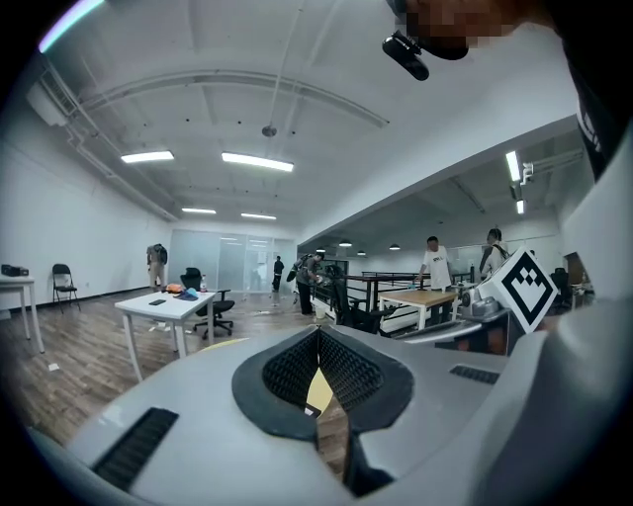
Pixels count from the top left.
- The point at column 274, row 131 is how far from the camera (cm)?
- 161.4 centimetres
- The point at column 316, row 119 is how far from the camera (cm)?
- 210.4 centimetres
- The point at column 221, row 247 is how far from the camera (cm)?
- 520.4 centimetres
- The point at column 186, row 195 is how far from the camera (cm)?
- 433.8 centimetres
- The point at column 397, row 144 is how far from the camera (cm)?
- 171.8 centimetres
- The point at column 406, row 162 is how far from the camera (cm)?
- 161.4 centimetres
